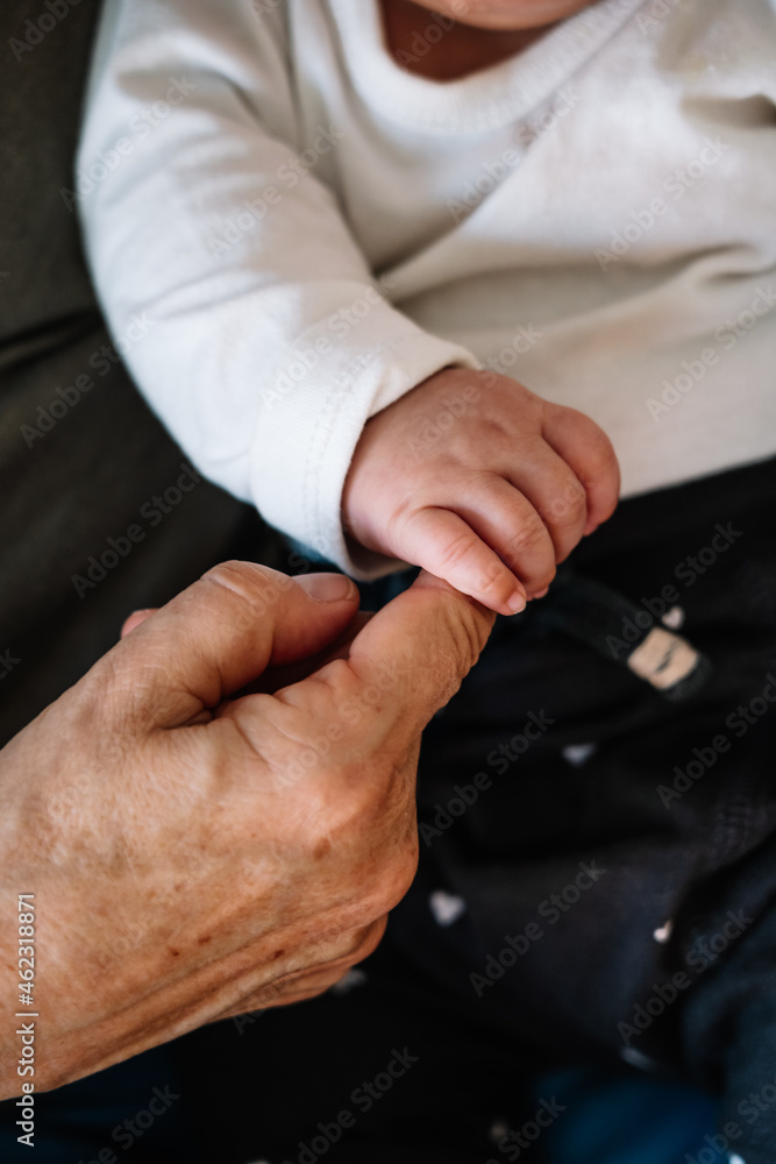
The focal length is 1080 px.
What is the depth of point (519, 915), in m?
0.251
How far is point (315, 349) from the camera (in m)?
0.231
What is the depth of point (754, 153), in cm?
25.1
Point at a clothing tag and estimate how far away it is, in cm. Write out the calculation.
Position in the image: (663, 659)
Opposite edges: (628, 661), (698, 655)
Apparent size = sqrt((698 - 628)^2 + (661 - 655)^2) = 70 px
Physical size ≈ 1.6 cm
Depth = focal length * physical size / apparent size = 1080 * 1.6 / 70 = 24.7 cm
